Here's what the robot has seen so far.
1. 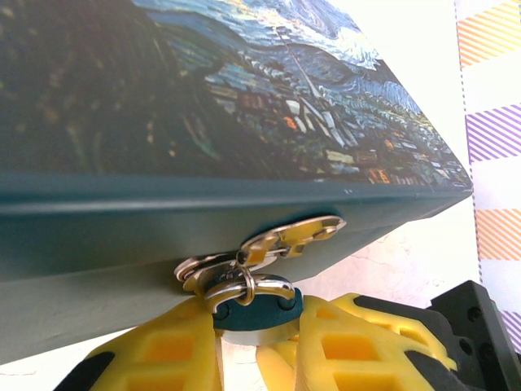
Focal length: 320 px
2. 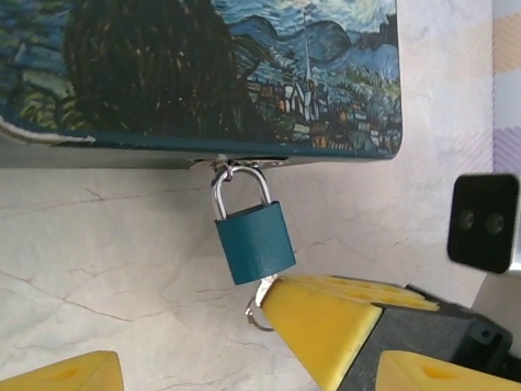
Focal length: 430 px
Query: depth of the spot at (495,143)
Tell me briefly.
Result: I'd say 669 mm.
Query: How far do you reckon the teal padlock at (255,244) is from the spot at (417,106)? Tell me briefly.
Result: About 313 mm.
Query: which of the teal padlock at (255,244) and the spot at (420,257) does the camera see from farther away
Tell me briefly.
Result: The spot at (420,257) is the more distant one.
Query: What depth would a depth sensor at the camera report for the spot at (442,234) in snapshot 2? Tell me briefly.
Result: The depth is 445 mm.
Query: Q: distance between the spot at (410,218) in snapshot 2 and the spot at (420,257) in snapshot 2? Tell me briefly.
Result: Around 40 mm.
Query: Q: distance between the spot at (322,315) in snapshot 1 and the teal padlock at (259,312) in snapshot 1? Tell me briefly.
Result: Best guess: 16 mm.
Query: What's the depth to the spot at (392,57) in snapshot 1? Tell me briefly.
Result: It's 359 mm away.
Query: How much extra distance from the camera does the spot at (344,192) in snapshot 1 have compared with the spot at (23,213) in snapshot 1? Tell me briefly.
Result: Depth difference is 30 mm.
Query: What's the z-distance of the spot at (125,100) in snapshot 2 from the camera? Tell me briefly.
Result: It's about 91 mm away.
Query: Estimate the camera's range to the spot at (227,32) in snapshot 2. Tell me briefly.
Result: Somewhere near 115 mm.
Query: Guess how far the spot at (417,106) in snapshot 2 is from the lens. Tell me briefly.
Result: Somewhere near 407 mm.
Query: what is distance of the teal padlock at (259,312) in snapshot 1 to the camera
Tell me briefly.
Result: It's roughly 80 mm from the lens.
